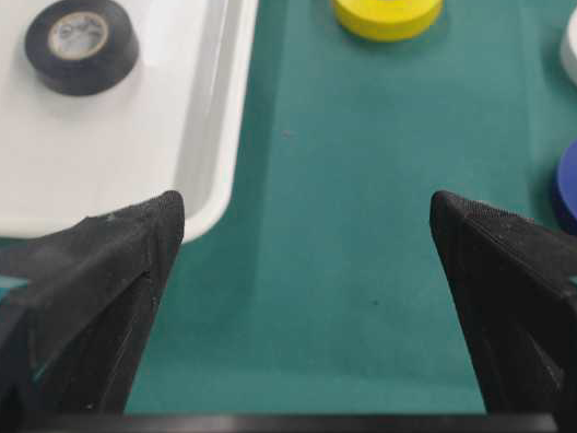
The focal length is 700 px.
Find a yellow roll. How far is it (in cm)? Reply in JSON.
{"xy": [384, 18], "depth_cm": 43.8}
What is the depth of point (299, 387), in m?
0.350
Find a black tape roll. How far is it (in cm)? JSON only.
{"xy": [82, 48], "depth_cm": 44.9}
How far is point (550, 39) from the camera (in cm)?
44.7
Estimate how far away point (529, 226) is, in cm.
13.0
